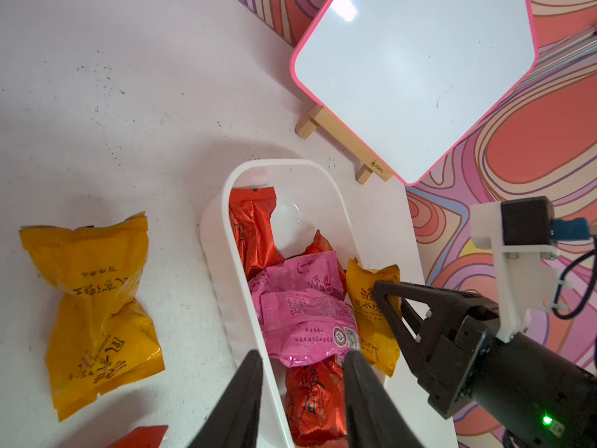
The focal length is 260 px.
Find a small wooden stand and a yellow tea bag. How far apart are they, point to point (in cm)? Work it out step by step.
Small wooden stand: pixel (323, 118), depth: about 34.7 cm
Yellow tea bag: pixel (104, 352), depth: about 14.3 cm
Offset across the image: about 23.8 cm
Depth offset = 34.7 - 14.3 = 20.4 cm
Distance = sqrt(offset across the image^2 + depth offset^2) = sqrt(23.8^2 + 20.4^2) = 31.3 cm
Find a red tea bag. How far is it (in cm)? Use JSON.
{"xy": [320, 245], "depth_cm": 30.2}
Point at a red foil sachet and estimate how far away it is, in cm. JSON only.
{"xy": [251, 202], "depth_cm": 24.8}
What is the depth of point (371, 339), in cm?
28.1
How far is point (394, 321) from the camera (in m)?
0.245
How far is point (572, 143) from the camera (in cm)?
51.1
